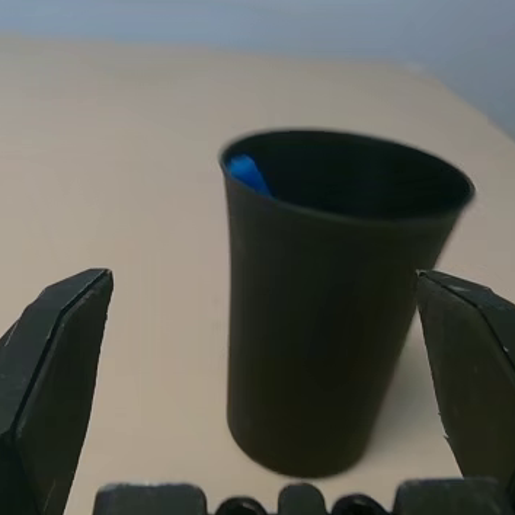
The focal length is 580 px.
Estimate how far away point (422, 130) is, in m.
0.647
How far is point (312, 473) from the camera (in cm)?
21.0
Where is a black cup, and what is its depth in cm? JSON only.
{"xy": [339, 314], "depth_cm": 17.2}
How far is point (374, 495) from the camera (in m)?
0.205
